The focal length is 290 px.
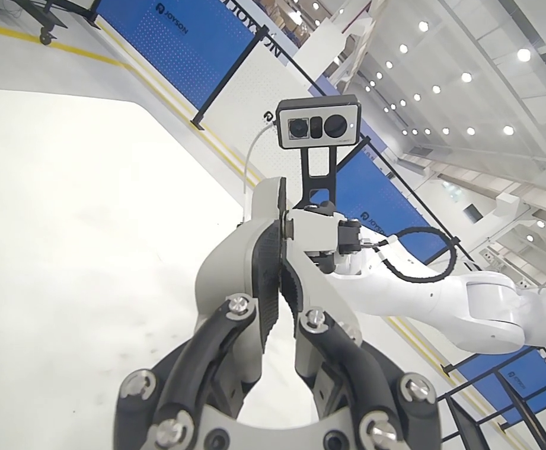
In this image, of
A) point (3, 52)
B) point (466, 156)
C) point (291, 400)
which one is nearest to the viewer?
point (291, 400)

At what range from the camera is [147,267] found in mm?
335

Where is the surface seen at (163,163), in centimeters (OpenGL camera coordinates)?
(-20.7, 11.7, -54.6)

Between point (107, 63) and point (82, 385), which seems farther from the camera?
point (107, 63)

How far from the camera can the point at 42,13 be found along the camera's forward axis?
191.8cm

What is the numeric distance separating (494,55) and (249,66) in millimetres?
4283

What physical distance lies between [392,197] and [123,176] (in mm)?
2999

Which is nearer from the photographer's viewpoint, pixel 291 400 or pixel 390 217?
pixel 291 400

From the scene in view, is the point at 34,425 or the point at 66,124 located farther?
the point at 66,124

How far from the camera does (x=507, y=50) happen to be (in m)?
4.175

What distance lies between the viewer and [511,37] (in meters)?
3.952

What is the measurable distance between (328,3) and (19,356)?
7961 millimetres

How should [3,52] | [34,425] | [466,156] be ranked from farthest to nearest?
[466,156] → [3,52] → [34,425]

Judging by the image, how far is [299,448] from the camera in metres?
0.056

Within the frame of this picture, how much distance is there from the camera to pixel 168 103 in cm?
296.2

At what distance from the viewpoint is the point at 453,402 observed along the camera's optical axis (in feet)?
5.890

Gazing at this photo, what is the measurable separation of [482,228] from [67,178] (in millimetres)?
6792

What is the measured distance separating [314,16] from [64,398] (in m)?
7.928

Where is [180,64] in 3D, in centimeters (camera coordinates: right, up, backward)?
(-92.7, 161.1, -292.7)

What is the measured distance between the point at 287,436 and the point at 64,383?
0.721 ft

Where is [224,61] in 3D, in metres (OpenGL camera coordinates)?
(-0.478, 1.607, -2.873)

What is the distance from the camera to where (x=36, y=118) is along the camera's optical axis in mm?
370

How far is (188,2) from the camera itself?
2726 millimetres
